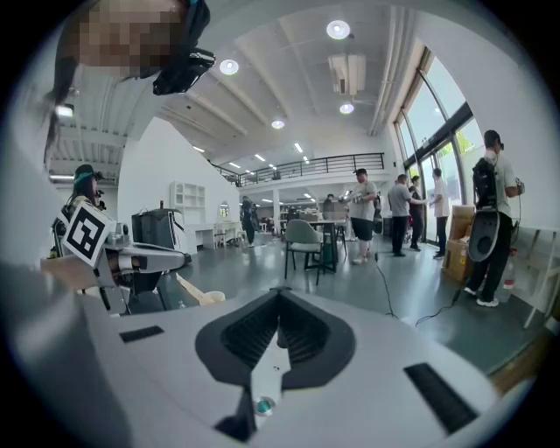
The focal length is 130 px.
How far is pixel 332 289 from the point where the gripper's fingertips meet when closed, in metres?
1.548

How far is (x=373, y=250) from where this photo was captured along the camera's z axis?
2.768 meters

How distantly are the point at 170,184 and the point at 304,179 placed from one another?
5189 millimetres

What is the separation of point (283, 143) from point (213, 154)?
15.668 ft

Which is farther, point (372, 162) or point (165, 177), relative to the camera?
point (372, 162)

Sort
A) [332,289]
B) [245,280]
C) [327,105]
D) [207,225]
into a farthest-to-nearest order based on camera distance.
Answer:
[327,105] → [207,225] → [245,280] → [332,289]

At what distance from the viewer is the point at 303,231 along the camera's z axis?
1.476 metres

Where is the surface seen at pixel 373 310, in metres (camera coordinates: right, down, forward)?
(0.810, 0.762, 0.923)

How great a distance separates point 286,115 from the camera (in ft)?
18.520

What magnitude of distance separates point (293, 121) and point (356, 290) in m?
7.874

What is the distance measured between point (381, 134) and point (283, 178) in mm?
5289

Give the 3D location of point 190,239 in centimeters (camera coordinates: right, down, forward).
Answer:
(-219.2, 33.3, 274.7)

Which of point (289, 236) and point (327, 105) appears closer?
point (289, 236)

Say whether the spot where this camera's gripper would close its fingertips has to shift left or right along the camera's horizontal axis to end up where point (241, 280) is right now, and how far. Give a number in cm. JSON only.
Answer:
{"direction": "left", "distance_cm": 56.4}

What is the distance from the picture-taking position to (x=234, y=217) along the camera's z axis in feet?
16.347

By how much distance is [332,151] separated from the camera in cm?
581.3

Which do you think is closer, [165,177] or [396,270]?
[396,270]

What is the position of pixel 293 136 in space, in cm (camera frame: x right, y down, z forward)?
(57.8, -477.8, 625.3)

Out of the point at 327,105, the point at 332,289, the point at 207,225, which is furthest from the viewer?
the point at 327,105

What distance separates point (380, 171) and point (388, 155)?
78.6 cm

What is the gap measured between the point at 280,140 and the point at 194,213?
19.336 feet

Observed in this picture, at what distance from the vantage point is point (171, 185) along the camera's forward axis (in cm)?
265.2

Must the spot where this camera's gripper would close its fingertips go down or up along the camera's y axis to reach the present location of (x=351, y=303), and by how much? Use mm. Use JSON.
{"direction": "down", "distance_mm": 698}

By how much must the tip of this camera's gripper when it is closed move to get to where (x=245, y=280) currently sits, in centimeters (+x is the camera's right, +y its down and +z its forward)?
(-50.0, 69.7, 157.3)

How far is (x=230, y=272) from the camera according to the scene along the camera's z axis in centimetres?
194.4

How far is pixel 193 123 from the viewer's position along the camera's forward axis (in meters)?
4.966

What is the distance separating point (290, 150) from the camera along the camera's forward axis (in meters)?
7.274
